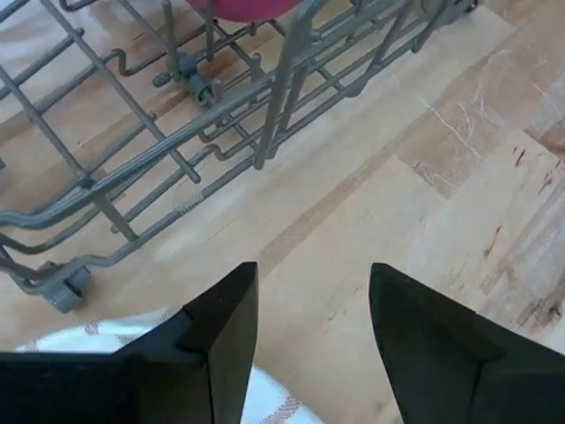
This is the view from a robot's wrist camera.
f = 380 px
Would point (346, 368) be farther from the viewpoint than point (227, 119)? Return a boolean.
False

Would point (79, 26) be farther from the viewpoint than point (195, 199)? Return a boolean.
True

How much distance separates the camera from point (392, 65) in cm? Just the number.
27.5

